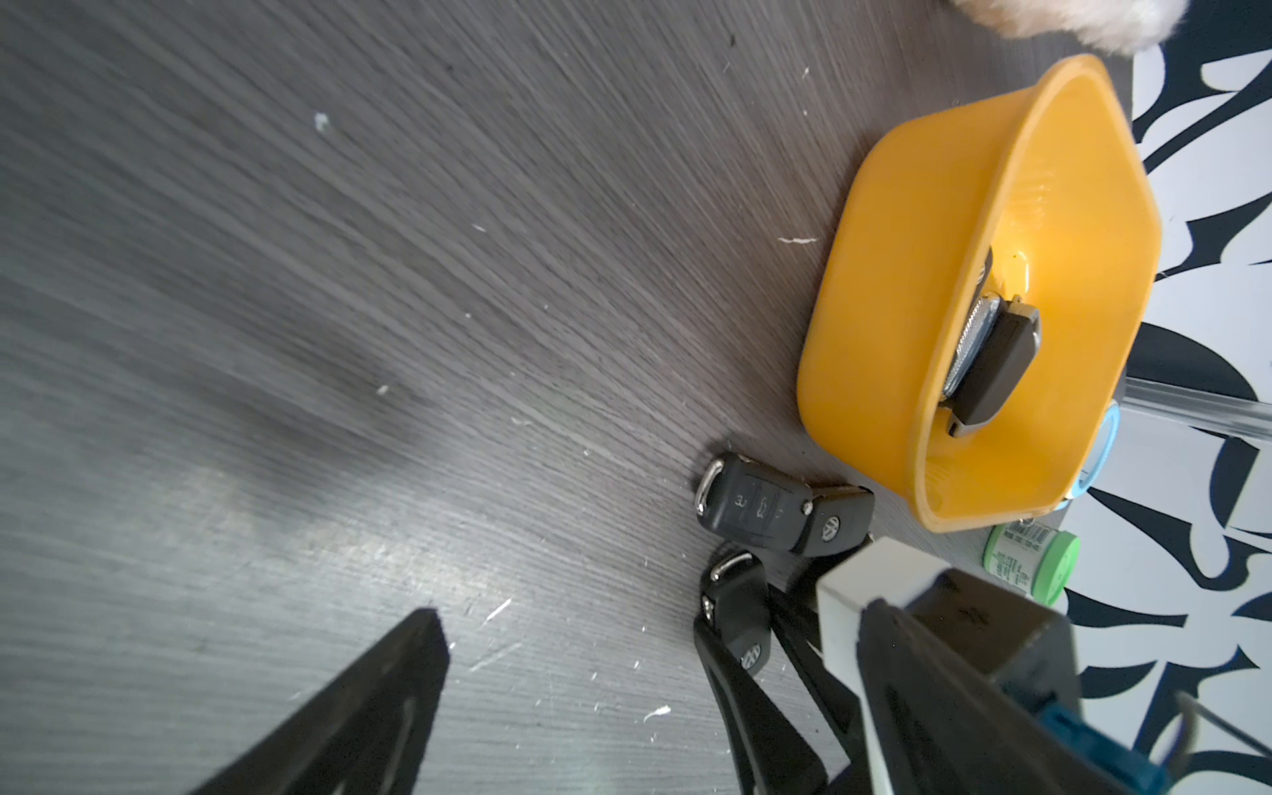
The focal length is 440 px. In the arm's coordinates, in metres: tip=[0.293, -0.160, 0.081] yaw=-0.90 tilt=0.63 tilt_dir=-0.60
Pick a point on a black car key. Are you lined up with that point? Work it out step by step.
Black car key: pixel (752, 503)
Spot straight below the gripper: (531, 496)
Offset right in the image ≈ 0.089 m
Offset up in the image ≈ -0.025 m
Image right, in the arm's axes = (cos(yaw), sin(yaw)) = (cos(-0.90), sin(-0.90)) = (0.622, -0.783)
Image up, in the arm's axes = (-sin(yaw), cos(yaw)) = (0.783, 0.622)
Move = offset right × image right + offset up × image up = 0.089 × (0.622, -0.783) + (-0.025) × (0.783, 0.622) = (0.036, -0.085) m
Target = tip + move = (0.293, -0.160) + (0.036, -0.085) = (0.329, -0.245) m
Distance to move = √(0.036² + (-0.085)²) = 0.092 m
Lined up (within 0.02 m)? 0.092 ≥ 0.02, so no
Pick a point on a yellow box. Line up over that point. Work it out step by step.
Yellow box: pixel (1057, 227)
Spot straight below the gripper: (531, 496)
Offset right in the image ≈ 0.302 m
Offset up in the image ≈ 0.082 m
Image right, in the arm's axes = (cos(yaw), sin(yaw)) = (cos(-0.90), sin(-0.90)) = (0.622, -0.783)
Image up, in the arm's axes = (-sin(yaw), cos(yaw)) = (0.783, 0.622)
Move = offset right × image right + offset up × image up = 0.302 × (0.622, -0.783) + 0.082 × (0.783, 0.622) = (0.252, -0.185) m
Target = tip + move = (0.293, -0.160) + (0.252, -0.185) = (0.545, -0.345) m
Distance to move = √(0.252² + (-0.185)²) = 0.313 m
Lined up already (within 0.02 m)? 0.313 ≥ 0.02, so no
